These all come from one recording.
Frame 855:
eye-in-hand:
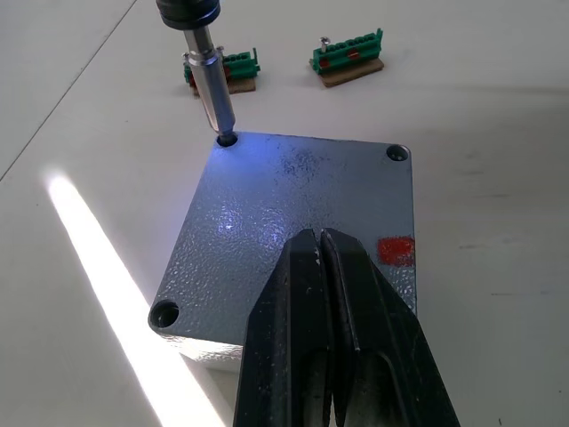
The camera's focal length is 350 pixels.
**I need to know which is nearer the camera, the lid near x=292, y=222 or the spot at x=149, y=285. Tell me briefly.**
Going with the lid near x=292, y=222.

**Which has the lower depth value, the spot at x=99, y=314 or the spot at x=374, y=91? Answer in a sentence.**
The nearer one is the spot at x=99, y=314.

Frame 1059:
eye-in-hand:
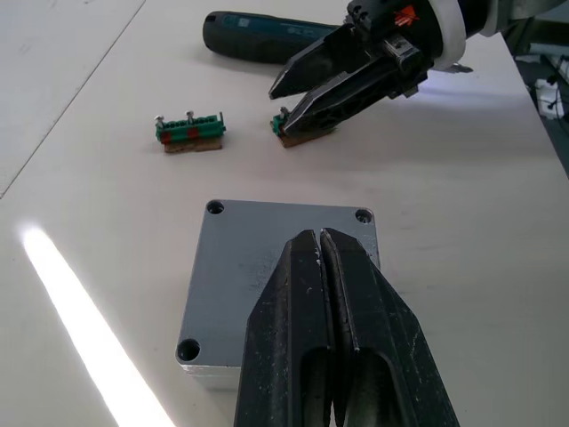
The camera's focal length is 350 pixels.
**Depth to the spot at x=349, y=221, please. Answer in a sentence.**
The depth is 151 mm.

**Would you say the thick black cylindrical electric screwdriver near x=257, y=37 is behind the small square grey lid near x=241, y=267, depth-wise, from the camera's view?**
Yes.

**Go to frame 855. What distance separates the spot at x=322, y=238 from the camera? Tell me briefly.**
Close to 99 mm.

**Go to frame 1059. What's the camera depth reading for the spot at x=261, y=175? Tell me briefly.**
243 mm, roughly.

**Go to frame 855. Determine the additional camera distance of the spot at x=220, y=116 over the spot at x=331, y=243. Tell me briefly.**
About 38 mm further away.

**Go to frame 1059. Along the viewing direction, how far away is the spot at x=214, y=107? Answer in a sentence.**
The camera is 284 mm from the spot at x=214, y=107.

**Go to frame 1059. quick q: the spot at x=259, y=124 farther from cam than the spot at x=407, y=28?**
Yes.

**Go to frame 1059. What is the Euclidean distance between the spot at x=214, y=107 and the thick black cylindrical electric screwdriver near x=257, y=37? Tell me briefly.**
74 mm

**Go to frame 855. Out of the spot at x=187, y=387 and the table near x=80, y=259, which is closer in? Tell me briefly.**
Closer: the spot at x=187, y=387

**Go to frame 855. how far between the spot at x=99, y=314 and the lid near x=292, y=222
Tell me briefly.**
Roughly 100 mm in a straight line.

